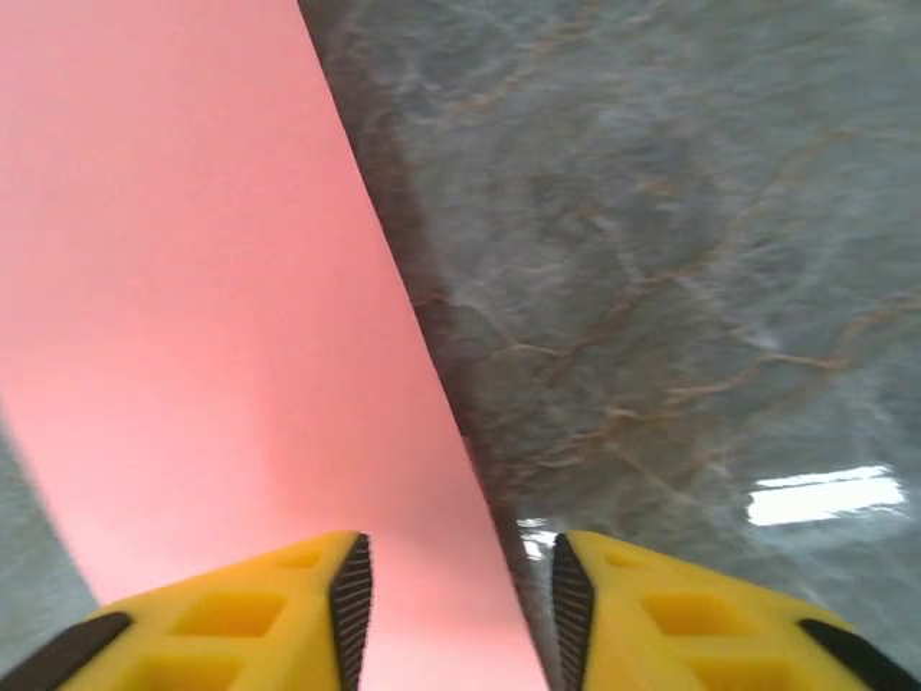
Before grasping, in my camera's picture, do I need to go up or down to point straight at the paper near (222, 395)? up
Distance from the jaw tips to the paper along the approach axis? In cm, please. 2.9
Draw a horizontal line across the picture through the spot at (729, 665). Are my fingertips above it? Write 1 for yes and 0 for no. 1
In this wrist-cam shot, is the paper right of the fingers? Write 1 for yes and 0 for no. 0
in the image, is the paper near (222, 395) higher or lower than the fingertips higher
